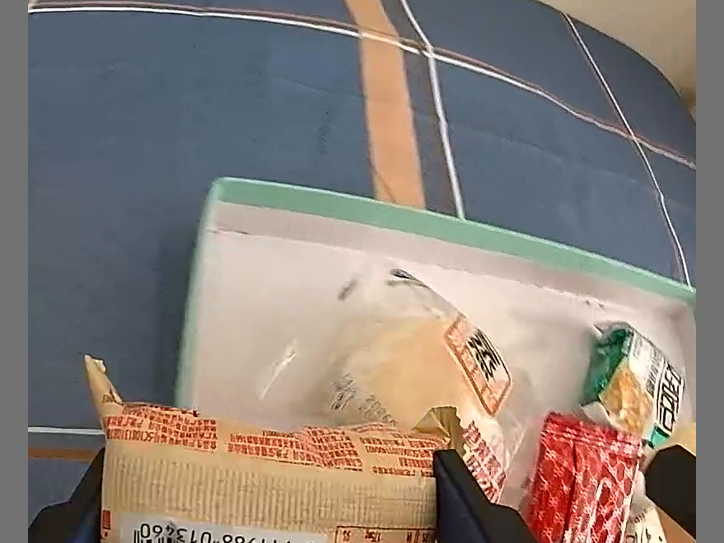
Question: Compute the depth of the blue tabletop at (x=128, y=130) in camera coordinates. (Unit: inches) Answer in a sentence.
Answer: The depth is 7.8 inches.

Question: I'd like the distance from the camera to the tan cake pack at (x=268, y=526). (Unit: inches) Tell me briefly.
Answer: Around 3.2 inches.

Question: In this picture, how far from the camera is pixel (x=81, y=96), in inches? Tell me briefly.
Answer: Depth: 7.8 inches.

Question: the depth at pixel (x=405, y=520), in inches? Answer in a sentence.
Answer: The camera is 3.7 inches from pixel (x=405, y=520).

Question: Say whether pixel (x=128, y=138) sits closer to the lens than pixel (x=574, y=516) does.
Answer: no

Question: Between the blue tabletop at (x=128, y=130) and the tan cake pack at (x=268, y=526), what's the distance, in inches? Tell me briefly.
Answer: Just about 7.1 inches.

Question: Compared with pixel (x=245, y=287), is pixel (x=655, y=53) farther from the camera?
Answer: yes

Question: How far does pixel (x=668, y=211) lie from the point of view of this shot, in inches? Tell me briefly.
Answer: 13.4 inches.

